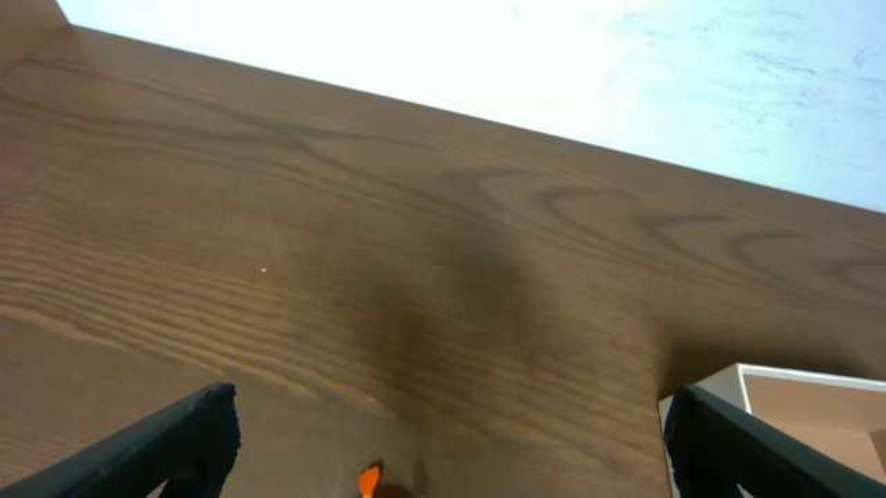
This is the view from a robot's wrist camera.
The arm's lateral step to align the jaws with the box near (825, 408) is 282 millimetres to the right.
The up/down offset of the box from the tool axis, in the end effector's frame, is 180 millimetres down.
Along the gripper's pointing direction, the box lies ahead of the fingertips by 175 millimetres.
